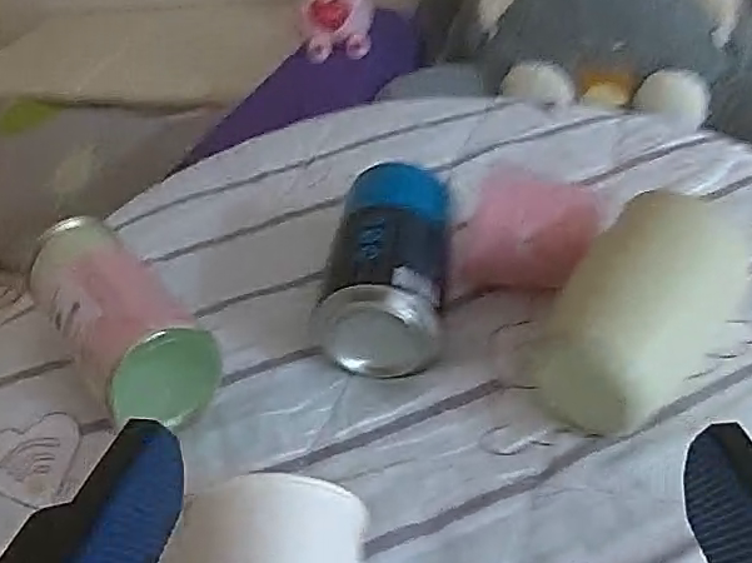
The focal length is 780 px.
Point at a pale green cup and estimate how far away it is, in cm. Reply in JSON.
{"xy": [640, 314], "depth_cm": 31.9}
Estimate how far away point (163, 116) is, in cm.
123.6
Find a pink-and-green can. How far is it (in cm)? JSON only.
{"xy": [127, 314], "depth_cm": 34.6}
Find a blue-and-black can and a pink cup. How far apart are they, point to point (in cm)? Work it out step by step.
Blue-and-black can: pixel (389, 270), depth ≈ 36.5 cm
Pink cup: pixel (527, 233), depth ≈ 39.4 cm
Offset in the image plane ≈ 7.1 cm
Depth offset = 39.4 − 36.5 = 2.9 cm
Total distance = √(offset in the image plane² + depth offset²) = √(7.1² + 2.9²) = 7.7 cm
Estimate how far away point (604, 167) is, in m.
0.516
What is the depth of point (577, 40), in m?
0.979
